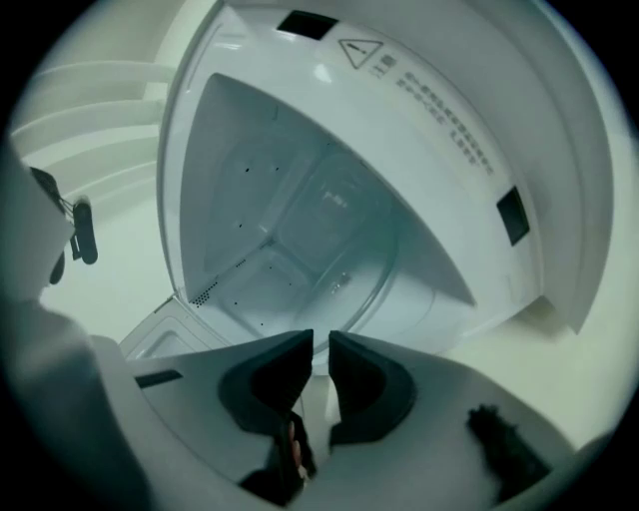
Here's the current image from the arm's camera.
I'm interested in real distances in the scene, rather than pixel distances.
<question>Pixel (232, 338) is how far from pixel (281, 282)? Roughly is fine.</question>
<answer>17 centimeters</answer>
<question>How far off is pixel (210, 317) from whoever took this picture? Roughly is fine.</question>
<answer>20 centimeters</answer>
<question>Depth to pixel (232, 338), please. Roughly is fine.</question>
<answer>21 centimeters</answer>
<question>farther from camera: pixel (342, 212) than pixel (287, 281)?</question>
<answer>no</answer>
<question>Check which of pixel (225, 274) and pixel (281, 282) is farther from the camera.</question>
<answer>pixel (281, 282)</answer>
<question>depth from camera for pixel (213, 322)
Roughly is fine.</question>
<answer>20 centimeters</answer>
